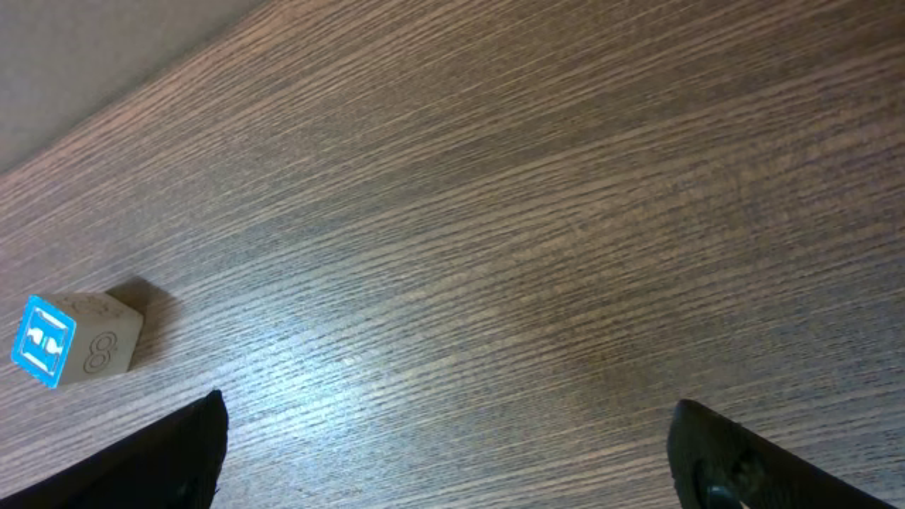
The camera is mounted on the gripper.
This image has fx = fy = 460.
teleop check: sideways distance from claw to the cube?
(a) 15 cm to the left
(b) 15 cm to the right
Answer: a
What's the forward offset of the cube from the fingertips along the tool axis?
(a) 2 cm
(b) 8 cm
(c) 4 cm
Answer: b
